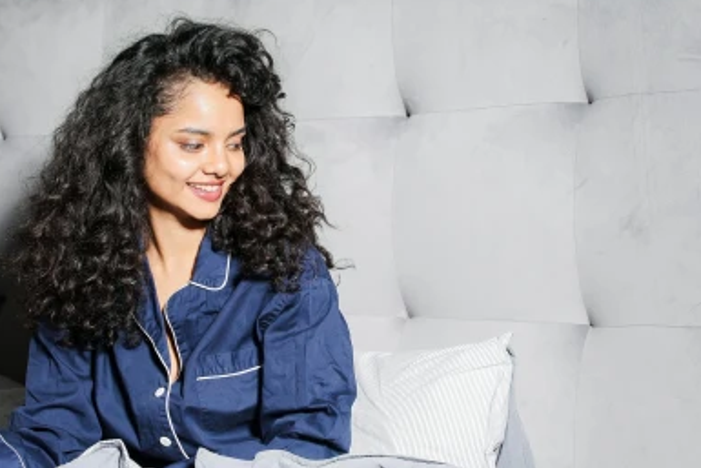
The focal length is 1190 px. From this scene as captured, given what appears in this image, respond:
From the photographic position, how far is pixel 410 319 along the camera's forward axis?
1.82 m

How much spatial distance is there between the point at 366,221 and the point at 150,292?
36cm

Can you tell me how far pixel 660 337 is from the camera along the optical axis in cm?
159

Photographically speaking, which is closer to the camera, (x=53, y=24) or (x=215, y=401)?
(x=215, y=401)

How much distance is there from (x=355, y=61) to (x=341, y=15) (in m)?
0.08

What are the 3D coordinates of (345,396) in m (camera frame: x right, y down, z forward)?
(-0.01, 0.21, 1.57)

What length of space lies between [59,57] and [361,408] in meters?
0.93

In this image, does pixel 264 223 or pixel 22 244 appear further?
pixel 22 244

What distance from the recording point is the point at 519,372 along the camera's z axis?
1.69 meters

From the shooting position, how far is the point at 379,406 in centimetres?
165

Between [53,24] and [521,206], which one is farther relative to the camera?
[53,24]

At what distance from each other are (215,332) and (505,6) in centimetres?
62

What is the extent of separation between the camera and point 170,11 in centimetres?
204

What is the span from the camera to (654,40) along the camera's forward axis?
1587 mm

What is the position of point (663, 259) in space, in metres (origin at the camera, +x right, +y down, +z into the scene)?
(0.41, 0.03, 1.58)

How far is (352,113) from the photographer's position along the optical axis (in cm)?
185

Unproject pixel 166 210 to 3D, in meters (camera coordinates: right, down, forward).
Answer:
(-0.27, -0.03, 1.71)

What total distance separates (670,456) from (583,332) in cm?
20

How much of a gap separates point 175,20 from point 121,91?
233 mm

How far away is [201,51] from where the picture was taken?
1.67 m

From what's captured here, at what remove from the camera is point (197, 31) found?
1694 mm
